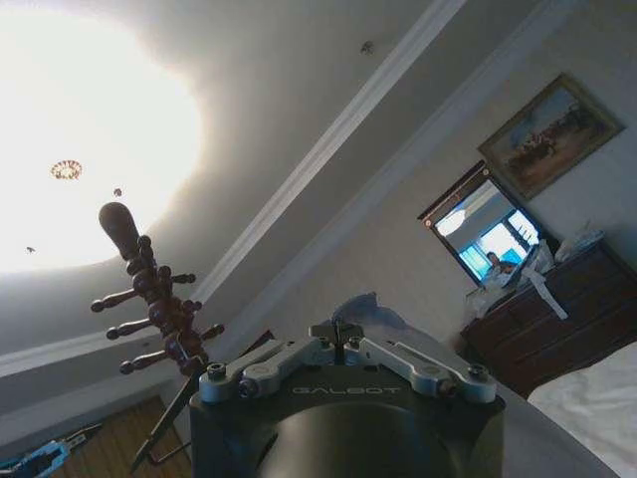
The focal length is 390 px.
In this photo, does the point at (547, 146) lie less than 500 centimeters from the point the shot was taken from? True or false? true
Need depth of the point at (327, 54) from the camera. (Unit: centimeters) approx. 230.6 centimeters
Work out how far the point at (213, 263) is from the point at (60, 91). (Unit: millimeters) approx. 2266 millimeters
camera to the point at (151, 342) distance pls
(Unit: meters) approx. 4.074 meters
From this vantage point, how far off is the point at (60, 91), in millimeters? approx. 1584 millimeters
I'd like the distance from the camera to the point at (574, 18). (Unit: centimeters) approx. 291.6 centimeters
